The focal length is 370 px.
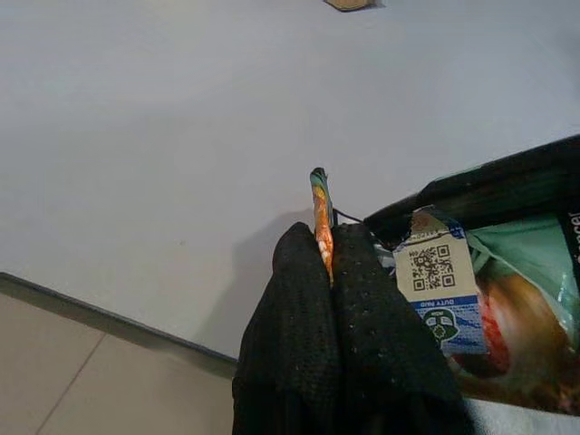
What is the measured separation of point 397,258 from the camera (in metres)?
0.10

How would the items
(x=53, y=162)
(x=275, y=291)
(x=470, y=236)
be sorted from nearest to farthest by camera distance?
(x=275, y=291)
(x=470, y=236)
(x=53, y=162)

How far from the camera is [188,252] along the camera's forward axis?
0.11m

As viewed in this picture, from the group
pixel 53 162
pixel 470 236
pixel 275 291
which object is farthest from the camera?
pixel 53 162

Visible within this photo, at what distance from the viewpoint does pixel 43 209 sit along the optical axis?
0.369ft

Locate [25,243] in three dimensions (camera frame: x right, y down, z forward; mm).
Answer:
(-75, 7, 104)

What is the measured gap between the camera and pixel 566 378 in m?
0.07

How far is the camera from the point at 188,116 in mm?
149

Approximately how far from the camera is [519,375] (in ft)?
0.25

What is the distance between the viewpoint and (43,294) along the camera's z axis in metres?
0.10

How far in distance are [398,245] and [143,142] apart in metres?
0.10

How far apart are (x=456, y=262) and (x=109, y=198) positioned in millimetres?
106

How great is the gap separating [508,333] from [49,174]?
14.1cm

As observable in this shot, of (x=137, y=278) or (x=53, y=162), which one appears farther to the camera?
(x=53, y=162)

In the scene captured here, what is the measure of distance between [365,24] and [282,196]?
0.16 meters

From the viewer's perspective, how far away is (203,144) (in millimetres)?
140

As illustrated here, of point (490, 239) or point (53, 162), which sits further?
point (53, 162)

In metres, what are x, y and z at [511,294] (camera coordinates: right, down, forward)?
(0.051, 0.018, 0.082)

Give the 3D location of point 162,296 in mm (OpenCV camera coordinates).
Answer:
(-34, 22, 100)

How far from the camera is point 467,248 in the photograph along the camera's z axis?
0.297ft

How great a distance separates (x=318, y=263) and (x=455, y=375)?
0.04 m

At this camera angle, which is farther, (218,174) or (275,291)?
(218,174)

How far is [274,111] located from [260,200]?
5.2 cm
